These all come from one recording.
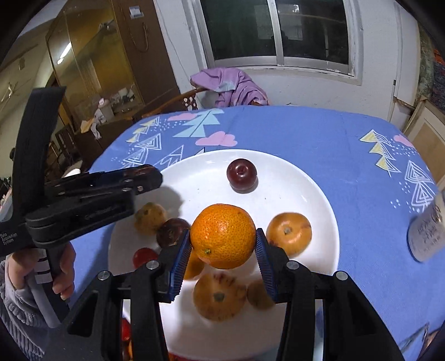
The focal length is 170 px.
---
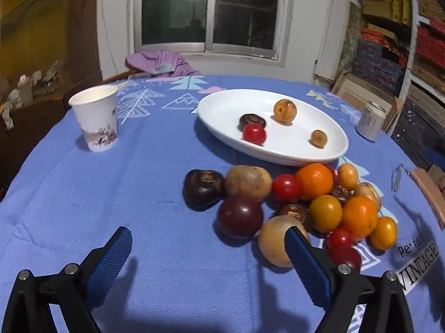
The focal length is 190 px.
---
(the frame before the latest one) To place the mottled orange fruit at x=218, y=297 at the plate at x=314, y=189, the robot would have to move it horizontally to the right in the image.
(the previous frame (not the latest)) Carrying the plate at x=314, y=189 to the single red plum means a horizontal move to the left in the frame.
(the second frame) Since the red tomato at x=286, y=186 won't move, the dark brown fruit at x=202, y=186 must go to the right in the image to meet it.
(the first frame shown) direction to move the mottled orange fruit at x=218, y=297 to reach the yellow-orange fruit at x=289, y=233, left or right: right
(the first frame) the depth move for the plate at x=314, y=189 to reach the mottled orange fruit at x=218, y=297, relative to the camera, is closer
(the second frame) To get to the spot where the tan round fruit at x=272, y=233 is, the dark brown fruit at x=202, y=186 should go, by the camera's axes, 5.5 centimetres right, 3.4 centimetres down and 4.6 centimetres back.
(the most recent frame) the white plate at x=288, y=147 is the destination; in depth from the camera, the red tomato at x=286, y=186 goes farther
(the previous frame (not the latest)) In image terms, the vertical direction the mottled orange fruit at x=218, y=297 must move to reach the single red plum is up.
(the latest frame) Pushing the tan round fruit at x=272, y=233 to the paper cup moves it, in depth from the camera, farther
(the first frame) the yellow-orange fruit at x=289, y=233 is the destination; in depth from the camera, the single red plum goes closer
